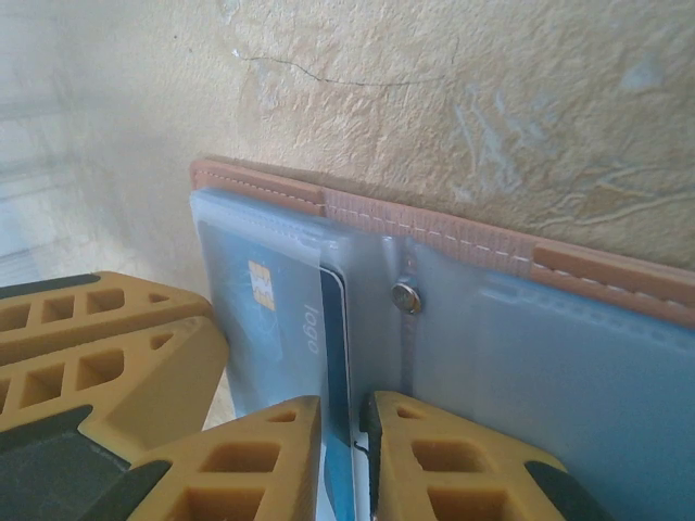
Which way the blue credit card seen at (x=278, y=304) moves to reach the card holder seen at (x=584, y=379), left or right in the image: right.
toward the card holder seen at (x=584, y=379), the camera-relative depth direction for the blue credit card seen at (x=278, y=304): closer
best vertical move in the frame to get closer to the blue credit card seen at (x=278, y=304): up
